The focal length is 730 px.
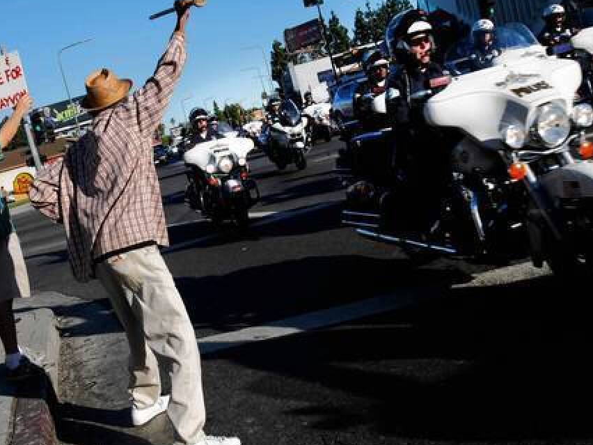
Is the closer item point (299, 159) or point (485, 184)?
point (485, 184)

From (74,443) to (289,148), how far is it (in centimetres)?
1368

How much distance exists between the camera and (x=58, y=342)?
6.19 meters

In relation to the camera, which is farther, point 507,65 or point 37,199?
point 507,65

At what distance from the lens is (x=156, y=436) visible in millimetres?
3886

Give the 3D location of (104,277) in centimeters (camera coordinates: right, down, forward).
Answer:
(-96, 28, 366)

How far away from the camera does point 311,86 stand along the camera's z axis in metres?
72.4

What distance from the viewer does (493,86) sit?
14.5ft

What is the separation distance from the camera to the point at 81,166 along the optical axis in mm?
3550

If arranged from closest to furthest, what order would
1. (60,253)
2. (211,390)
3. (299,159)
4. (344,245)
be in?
(211,390) < (344,245) < (60,253) < (299,159)

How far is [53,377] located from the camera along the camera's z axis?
198 inches

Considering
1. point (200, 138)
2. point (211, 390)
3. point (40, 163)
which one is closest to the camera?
point (211, 390)

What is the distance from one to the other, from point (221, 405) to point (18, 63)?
60.9ft

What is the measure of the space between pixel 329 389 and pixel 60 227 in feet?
59.6

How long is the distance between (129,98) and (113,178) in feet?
1.44

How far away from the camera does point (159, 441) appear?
3.83 m

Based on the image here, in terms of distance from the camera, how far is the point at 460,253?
15.4 ft

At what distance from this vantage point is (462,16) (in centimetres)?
7187

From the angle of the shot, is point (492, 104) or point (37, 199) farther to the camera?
point (492, 104)

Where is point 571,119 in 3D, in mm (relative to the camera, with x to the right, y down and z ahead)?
(1571, -591, 4281)

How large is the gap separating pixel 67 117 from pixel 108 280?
6332 centimetres

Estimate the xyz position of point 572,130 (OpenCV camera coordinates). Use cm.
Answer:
(160, -54, 435)

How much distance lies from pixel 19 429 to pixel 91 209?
1.36 metres
